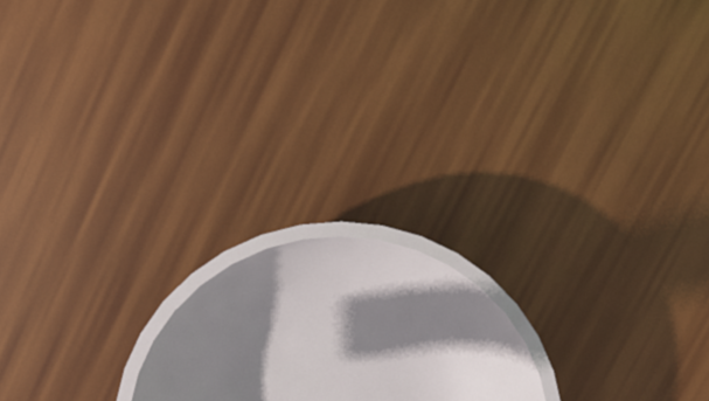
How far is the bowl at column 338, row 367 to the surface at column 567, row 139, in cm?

7.7 centimetres or so.

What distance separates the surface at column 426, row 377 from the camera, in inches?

Roughly 7.1 inches.

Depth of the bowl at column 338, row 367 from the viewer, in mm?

180 millimetres, roughly.

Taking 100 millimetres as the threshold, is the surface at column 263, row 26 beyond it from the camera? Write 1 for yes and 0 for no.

1

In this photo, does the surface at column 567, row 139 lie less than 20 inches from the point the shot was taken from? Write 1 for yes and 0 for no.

1

